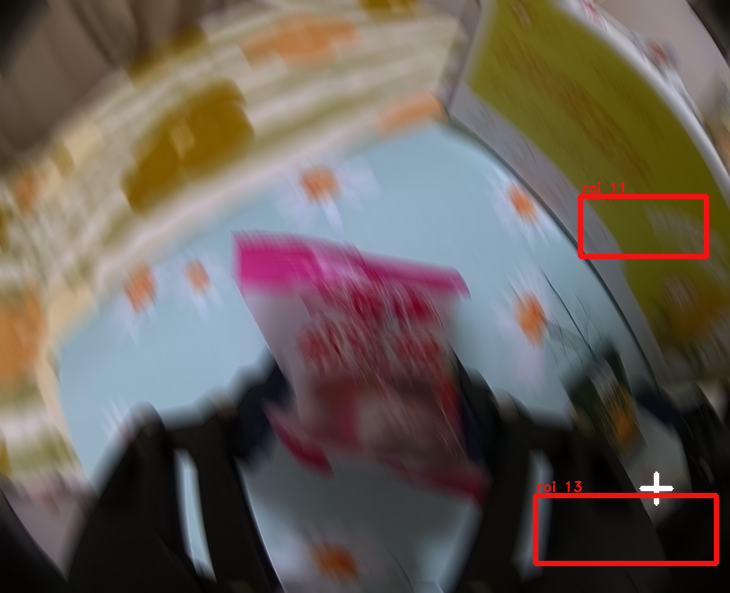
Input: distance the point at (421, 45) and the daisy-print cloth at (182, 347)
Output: approx 743 mm
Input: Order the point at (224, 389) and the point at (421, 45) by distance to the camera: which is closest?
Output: The point at (224, 389) is the nearer one.
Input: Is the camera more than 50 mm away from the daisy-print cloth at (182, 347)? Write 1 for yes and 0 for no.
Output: 1
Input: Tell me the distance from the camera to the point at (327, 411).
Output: Approximately 79 mm.
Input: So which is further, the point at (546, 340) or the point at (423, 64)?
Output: The farther one is the point at (423, 64).
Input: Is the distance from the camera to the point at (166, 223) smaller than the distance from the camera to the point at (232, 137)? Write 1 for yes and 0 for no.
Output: 1
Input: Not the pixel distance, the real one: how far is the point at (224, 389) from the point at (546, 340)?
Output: Around 169 mm, point to point.
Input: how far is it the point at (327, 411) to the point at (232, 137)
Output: 461 mm or so.
